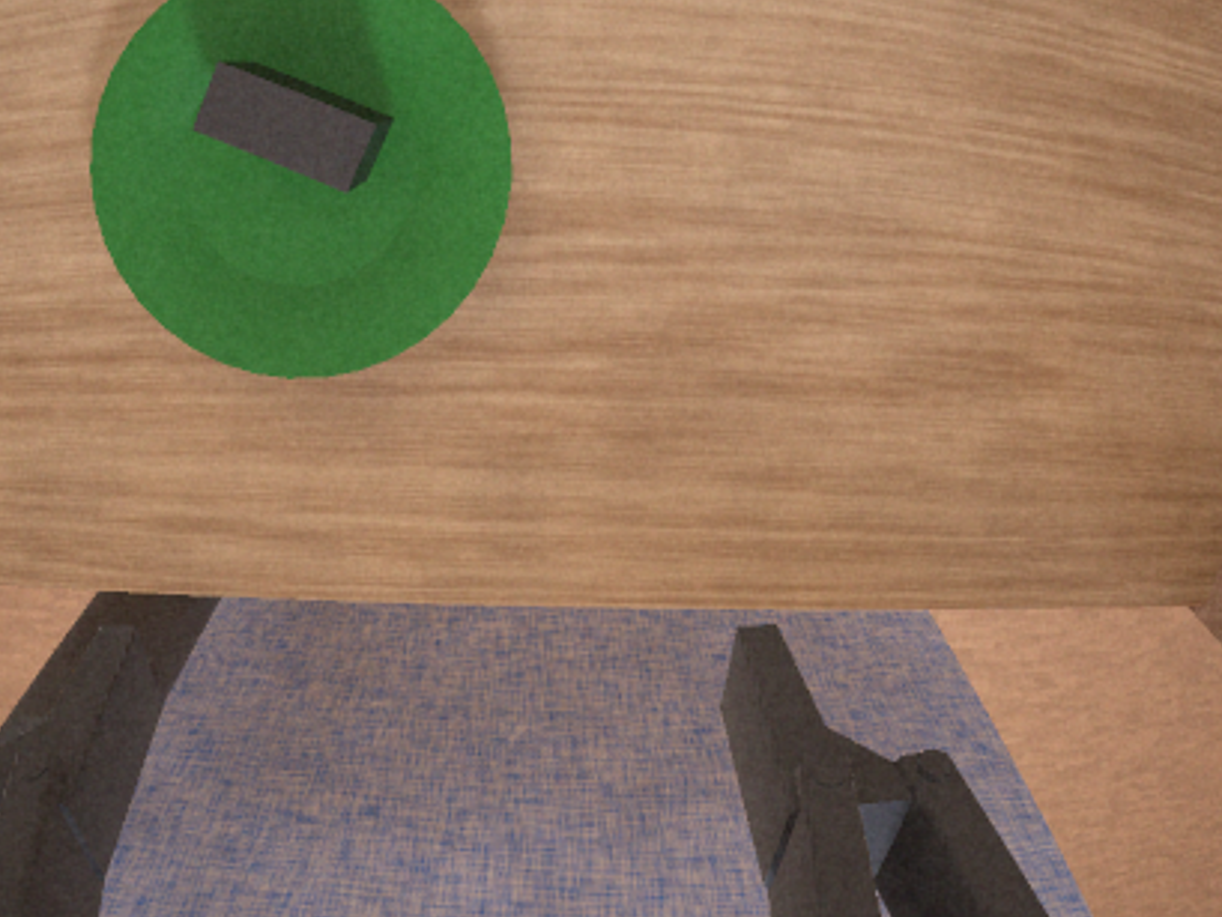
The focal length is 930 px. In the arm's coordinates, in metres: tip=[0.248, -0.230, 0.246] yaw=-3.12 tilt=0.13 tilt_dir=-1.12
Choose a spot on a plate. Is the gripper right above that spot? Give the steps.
Plate: pixel (273, 231)
Going straight down, the gripper lands at: (513, 260)
Error right in the picture ~ -0.109 m
Error up in the picture ~ 0.016 m
Picture right, in the arm's axes = (cos(yaw), sin(yaw)) = (cos(-3.12), sin(-3.12)) = (-1.000, -0.022)
Picture up, in the arm's axes = (-sin(yaw), cos(yaw)) = (0.022, -1.000)
Move = error right * picture right + error up * picture up = -0.109 * (-1.000, -0.022) + 0.016 * (0.022, -1.000) = (0.109, -0.014) m
Target = tip + move = (0.248, -0.230) + (0.109, -0.014) = (0.357, -0.244) m
Length of the move = sqrt(0.109**2 + (-0.014)**2) = 0.110 m
Lined up (within 0.02 m)? 0.110 >= 0.02, so no
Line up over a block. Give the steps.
Block: pixel (291, 123)
Going straight down, the gripper lands at: (513, 260)
Error right in the picture ~ -0.086 m
Error up in the picture ~ 0.067 m
Picture right, in the arm's axes = (cos(yaw), sin(yaw)) = (cos(-3.12), sin(-3.12)) = (-1.000, -0.022)
Picture up, in the arm's axes = (-sin(yaw), cos(yaw)) = (0.022, -1.000)
Move = error right * picture right + error up * picture up = -0.086 * (-1.000, -0.022) + 0.067 * (0.022, -1.000) = (0.087, -0.065) m
Target = tip + move = (0.248, -0.230) + (0.087, -0.065) = (0.335, -0.295) m
Length of the move = sqrt(0.087**2 + (-0.065)**2) = 0.109 m
Lined up to begin with (within 0.02 m)? 0.109 >= 0.02, so no
